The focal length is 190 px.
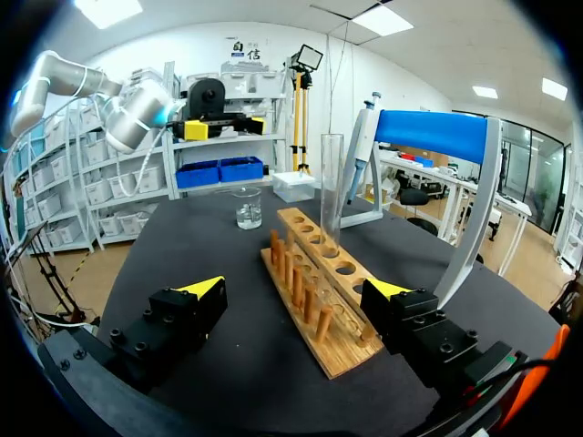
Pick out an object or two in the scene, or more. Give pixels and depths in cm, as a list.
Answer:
- tube [331, 191]: 17.8 cm
- rack [340, 314]: 20.4 cm

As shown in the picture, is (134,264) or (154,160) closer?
(134,264)

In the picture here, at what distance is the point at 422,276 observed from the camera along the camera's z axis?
26.7cm

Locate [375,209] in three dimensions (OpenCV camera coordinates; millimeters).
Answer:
(213, -8, 481)

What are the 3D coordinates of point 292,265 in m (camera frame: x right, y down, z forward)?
(-0.003, 0.064, 0.227)

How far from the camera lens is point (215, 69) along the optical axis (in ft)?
5.436

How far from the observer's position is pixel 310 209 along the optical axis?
53.7cm

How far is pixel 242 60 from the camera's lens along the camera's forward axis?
1727 mm

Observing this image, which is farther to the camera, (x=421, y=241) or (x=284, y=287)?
(x=421, y=241)

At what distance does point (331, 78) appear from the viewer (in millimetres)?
2229

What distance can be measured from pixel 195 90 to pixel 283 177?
1.304 feet

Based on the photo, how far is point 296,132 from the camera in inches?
67.59

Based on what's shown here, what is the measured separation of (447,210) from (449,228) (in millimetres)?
223

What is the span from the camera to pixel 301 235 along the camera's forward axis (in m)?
0.243

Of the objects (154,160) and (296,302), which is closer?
(296,302)

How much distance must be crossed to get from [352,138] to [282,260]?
287mm

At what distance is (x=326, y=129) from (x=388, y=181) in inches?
49.04

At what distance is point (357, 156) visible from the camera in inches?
13.07
